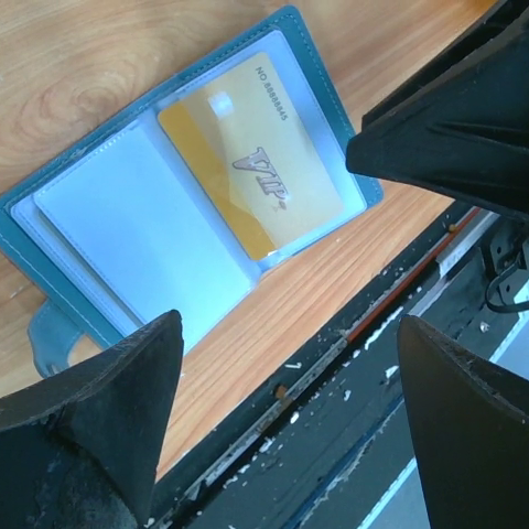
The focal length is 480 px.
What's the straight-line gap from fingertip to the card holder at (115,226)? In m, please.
0.092 metres
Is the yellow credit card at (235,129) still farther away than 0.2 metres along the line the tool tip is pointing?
no
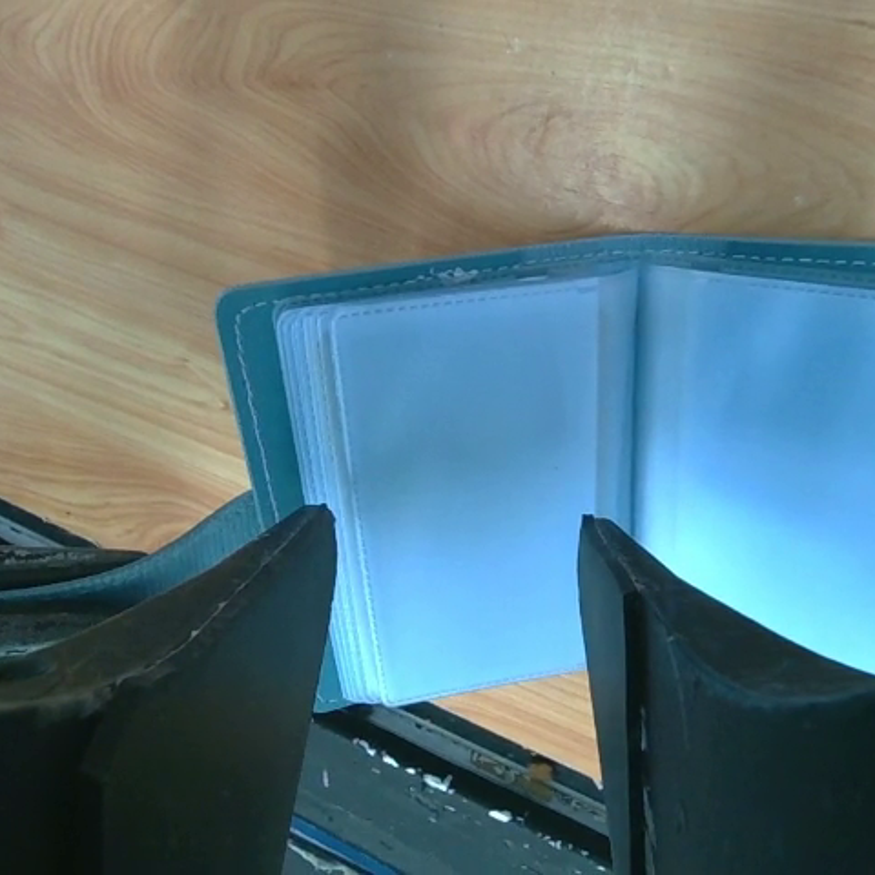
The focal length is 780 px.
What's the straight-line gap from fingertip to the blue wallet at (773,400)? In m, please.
0.066 metres
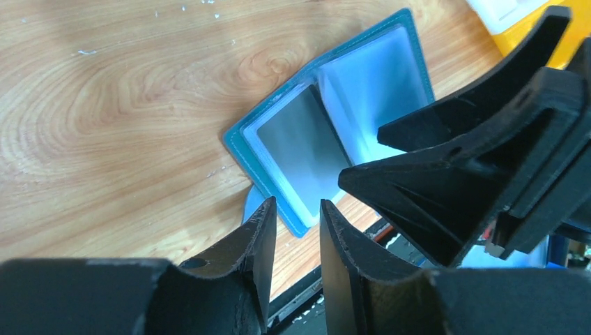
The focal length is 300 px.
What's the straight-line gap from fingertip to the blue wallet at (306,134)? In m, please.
0.075 metres
